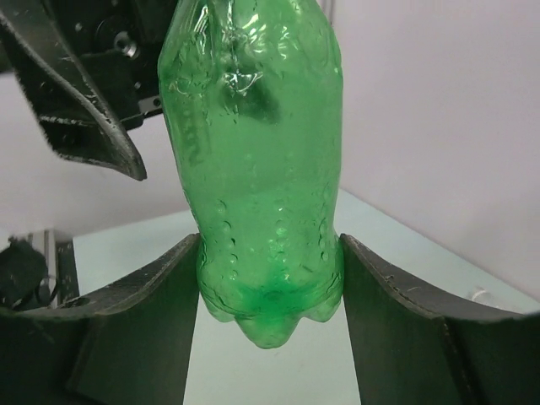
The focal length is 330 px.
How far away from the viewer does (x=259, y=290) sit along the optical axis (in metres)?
0.12

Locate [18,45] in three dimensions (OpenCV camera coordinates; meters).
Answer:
(-0.130, -0.081, 0.167)

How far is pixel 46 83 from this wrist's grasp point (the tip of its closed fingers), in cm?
15.3

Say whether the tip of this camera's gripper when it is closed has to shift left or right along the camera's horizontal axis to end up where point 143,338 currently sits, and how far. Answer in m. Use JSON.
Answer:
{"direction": "left", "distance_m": 0.030}

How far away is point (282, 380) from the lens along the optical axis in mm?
441

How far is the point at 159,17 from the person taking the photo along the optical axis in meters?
0.22

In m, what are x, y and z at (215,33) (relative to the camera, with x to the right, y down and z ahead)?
(-0.016, -0.046, 0.087)

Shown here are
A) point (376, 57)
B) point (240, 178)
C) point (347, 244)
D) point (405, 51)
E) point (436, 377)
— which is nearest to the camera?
point (436, 377)

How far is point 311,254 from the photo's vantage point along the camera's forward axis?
0.12 m

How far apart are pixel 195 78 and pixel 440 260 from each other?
2.353 ft

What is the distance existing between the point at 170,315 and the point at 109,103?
170 millimetres

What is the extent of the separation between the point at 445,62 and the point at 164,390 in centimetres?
73.7

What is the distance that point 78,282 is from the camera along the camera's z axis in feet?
1.97

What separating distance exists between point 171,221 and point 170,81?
73.3cm

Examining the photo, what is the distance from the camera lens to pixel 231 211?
106mm

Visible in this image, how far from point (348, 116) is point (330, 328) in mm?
586

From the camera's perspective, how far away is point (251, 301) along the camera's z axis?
0.383ft

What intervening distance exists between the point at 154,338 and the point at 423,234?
787 millimetres

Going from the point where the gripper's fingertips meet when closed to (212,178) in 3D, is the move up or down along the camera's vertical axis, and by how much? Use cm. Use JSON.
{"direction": "up", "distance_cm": 2.5}

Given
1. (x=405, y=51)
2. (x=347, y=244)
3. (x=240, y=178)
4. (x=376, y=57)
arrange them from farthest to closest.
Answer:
(x=376, y=57) → (x=405, y=51) → (x=347, y=244) → (x=240, y=178)

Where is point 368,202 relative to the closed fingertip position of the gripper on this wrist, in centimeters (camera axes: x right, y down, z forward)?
(26.0, -2.1, 75.5)

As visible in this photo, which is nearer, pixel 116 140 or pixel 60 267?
pixel 116 140

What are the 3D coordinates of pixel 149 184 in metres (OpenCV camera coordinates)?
(-0.307, -0.050, 0.816)

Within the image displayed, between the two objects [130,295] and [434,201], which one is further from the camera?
[434,201]

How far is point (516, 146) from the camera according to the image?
1.867 ft

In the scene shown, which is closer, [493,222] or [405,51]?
[493,222]

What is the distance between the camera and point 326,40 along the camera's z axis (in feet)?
0.31
